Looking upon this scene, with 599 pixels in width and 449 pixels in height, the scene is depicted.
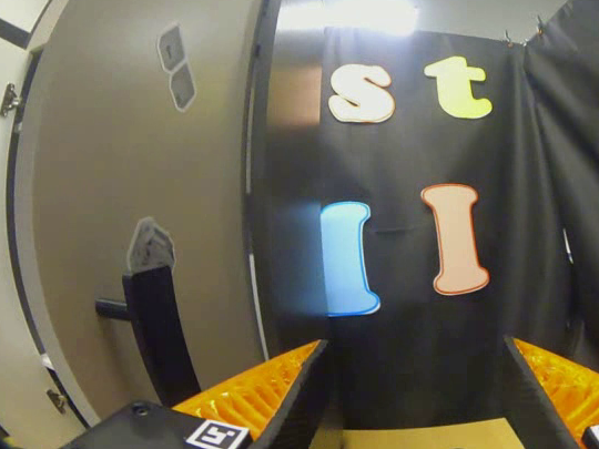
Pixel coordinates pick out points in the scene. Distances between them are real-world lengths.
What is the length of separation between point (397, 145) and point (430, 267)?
37.4 centimetres

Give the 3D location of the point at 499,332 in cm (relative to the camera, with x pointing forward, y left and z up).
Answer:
(80.3, -51.4, -34.9)

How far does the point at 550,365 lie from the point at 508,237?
88.3cm

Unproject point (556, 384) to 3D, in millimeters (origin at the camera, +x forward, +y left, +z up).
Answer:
(84, -79, -65)

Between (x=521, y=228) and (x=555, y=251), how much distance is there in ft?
0.403

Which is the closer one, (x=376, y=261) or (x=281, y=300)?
(x=281, y=300)

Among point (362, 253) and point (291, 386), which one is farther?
point (362, 253)

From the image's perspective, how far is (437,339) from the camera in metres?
0.806

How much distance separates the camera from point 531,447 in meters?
0.074

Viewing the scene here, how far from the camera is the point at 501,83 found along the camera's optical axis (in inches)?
36.18

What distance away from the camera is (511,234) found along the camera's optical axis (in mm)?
836

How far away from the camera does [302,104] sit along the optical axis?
48.6 cm

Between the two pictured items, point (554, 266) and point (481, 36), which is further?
point (481, 36)

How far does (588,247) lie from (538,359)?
0.828 metres

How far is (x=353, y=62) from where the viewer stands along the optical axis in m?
0.962

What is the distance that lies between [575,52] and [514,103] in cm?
30.5

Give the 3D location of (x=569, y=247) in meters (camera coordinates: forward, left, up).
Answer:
(0.750, -0.719, -0.091)

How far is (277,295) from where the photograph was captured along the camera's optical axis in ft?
1.162

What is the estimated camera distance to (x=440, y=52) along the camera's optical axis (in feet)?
3.167

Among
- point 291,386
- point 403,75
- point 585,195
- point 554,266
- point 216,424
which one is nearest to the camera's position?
point 216,424

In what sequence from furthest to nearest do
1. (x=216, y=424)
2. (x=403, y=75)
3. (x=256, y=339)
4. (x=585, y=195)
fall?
(x=403, y=75)
(x=585, y=195)
(x=256, y=339)
(x=216, y=424)

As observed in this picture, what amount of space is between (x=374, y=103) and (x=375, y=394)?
0.897 metres

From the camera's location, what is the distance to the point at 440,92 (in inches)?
36.33
